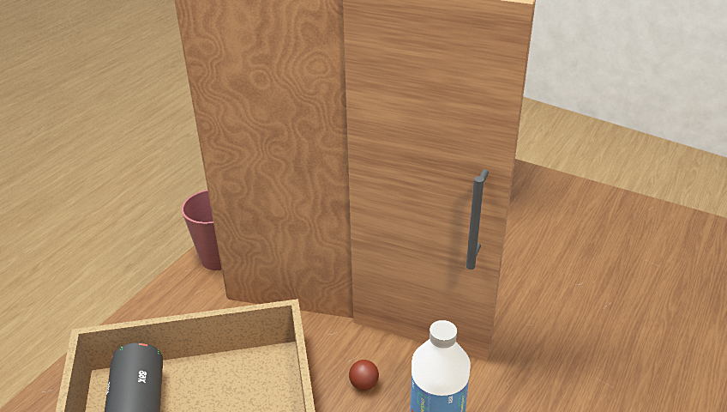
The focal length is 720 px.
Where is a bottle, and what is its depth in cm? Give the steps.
Location: (440, 372)
Edges: (411, 365), (469, 367)
Size in pixels = √((469 - 411)² + (367 - 365)²) = 58 px
Real size ≈ 6.5 cm
Distance from the camera = focal length · real size / size in pixels = 720 · 6.5 / 58 = 80.7 cm
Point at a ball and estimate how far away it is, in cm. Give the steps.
Location: (363, 374)
Edges: (363, 360), (363, 390)
Size in pixels = 390 - 360 = 30 px
Real size ≈ 3.8 cm
Distance from the camera = focal length · real size / size in pixels = 720 · 3.8 / 30 = 91.2 cm
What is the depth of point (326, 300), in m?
1.060
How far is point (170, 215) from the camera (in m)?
2.778
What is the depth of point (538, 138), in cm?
318.1
